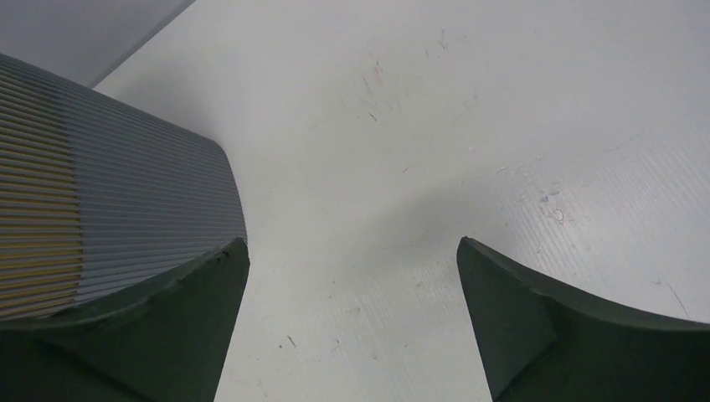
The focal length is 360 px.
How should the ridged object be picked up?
Grip it gently by its sides so the ridges don't get crushed.

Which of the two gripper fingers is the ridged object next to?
The left one

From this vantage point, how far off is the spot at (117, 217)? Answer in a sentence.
In this image, the depth of the spot at (117, 217) is roughly 0.284 m.

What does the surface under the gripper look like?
Whitish, with scuffs and marks

